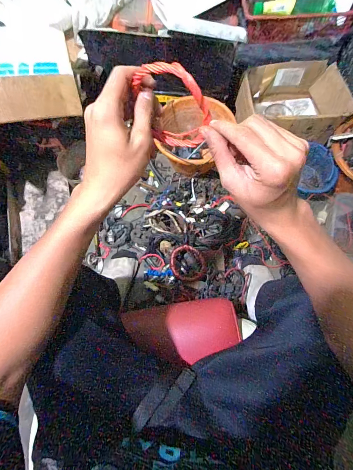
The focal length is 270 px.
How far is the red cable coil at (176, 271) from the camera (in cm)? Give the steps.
Opposite edges: (187, 244), (187, 282)
Actual size ≈ 10.8 cm
Size in the image = 282 − 244 = 38 px
Depth = focal length × actual size / size in the image = 270 × 10.8 / 38 = 76.7 cm
